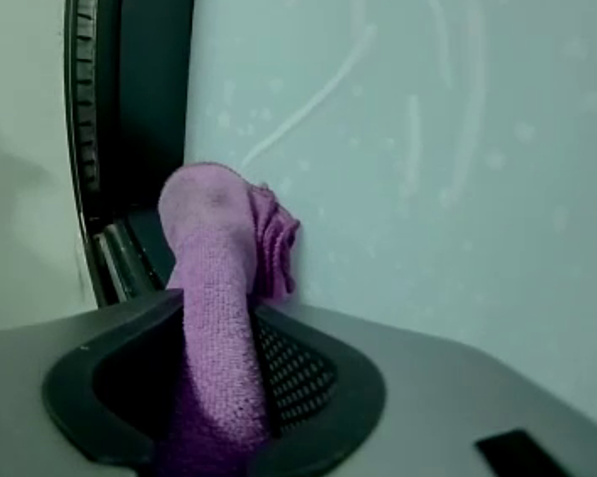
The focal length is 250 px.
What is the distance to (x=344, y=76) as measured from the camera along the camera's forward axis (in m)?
0.087

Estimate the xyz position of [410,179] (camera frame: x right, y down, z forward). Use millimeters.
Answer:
(40, -19, 88)

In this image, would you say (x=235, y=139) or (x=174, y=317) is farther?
(x=235, y=139)

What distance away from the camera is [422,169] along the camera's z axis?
8.5cm

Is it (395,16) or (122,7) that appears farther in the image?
(122,7)

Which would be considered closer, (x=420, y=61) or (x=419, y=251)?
(x=420, y=61)

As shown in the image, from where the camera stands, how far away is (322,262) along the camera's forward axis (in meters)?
0.126

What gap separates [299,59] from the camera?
9.6 cm

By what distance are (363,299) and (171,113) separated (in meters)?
0.178

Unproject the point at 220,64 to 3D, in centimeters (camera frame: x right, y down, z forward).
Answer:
(-4.5, -10.8, 12.9)

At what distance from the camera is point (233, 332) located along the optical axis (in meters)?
0.092

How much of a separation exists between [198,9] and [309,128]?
0.138 metres

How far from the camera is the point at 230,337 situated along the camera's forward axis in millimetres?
91

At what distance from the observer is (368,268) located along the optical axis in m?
0.111

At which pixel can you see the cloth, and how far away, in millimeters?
[220,262], 100 millimeters

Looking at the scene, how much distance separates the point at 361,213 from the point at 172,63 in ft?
0.547

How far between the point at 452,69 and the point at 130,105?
18.8 centimetres

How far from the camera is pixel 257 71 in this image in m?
0.112
